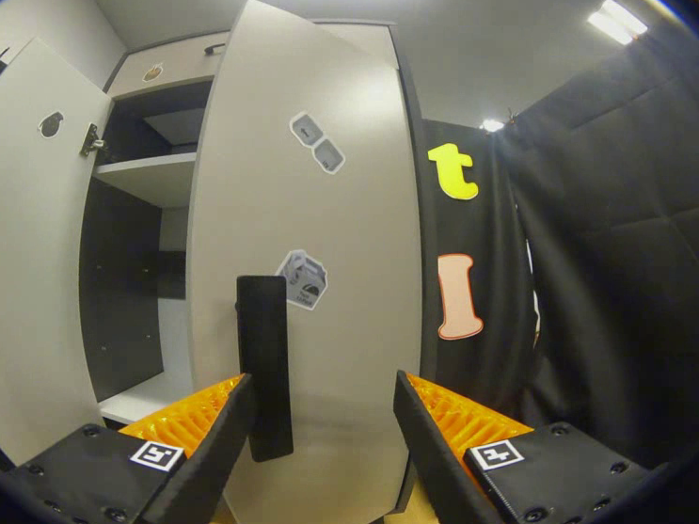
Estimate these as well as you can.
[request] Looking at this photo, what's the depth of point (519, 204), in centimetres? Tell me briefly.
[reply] 96 cm from the camera.
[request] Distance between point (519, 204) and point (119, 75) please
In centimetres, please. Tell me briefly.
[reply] Around 123 cm, point to point.
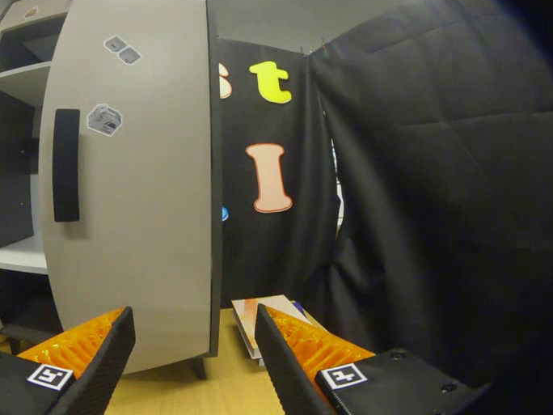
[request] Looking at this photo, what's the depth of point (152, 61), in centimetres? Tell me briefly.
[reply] 29 cm from the camera.
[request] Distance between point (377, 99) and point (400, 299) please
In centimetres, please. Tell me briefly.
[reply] Around 80 cm, point to point.
